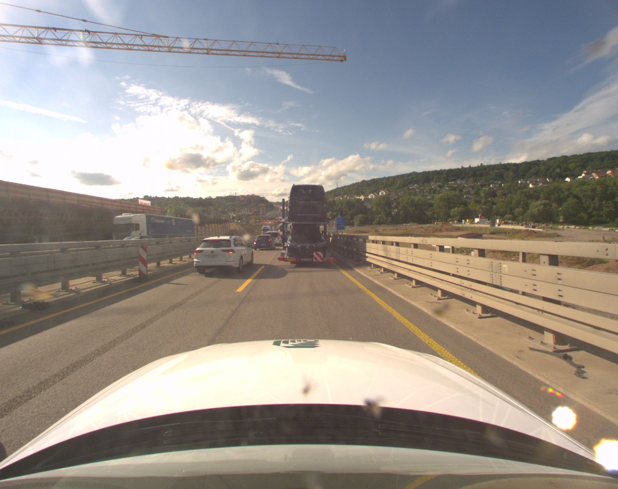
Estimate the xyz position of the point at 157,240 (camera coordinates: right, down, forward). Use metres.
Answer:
(-6.88, -0.18, 12.40)

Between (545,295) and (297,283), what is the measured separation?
19.5 feet

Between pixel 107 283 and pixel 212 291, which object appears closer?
pixel 212 291

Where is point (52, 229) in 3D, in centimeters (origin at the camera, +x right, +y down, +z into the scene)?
(-2514, -143, 2605)

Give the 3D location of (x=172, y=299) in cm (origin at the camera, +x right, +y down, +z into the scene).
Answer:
(-326, 127, 656)

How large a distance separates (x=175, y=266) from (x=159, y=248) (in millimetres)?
1065

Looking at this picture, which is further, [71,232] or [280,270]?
[71,232]

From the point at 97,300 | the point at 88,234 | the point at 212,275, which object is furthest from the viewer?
the point at 88,234

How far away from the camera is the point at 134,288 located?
315 inches

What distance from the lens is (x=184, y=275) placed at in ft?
33.9

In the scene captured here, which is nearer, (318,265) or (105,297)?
(105,297)

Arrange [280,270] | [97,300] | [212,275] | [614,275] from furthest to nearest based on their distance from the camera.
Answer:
[280,270], [212,275], [97,300], [614,275]

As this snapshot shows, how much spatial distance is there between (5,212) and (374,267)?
3041 cm

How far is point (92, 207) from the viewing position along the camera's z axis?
29735 mm

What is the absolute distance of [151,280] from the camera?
941 centimetres

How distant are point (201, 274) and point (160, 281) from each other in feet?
4.82

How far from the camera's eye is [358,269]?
11609 millimetres

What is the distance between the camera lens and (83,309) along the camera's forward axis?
18.9ft

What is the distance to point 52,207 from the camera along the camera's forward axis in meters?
25.3

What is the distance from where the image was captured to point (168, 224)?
35.8 meters

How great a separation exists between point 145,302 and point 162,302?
1.18 feet

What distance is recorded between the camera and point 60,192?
83.6 ft

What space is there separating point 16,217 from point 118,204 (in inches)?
455
